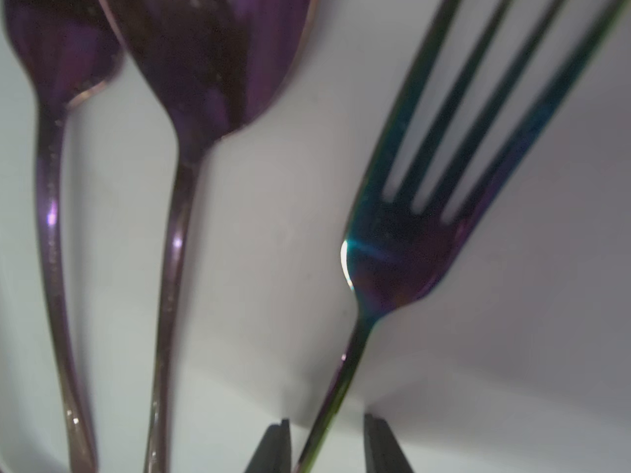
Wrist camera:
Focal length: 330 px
[request] Rotate this image 180 degrees: would the iridescent fork at (402, 257) then appear higher than the purple spoon at (218, 47)?
[A] yes
[B] no
[reply] A
[request] If the purple fork at (55, 58) stays put and the iridescent fork at (402, 257) is nudged so they separate, which way is the iridescent fork at (402, 257) nudged, left or right, as the camera sees it?
[A] right
[B] left
[reply] A
[request] After rotating the photo 90 degrees counterclockwise, is the purple spoon at (218, 47) lower or higher than the iridescent fork at (402, 257)?
[A] higher
[B] lower
[reply] B
[request] If crop_x is updated from the purple spoon at (218, 47)'s center x to the purple fork at (55, 58)'s center x, does the crop move toward the right or left?
[A] left
[B] right
[reply] A
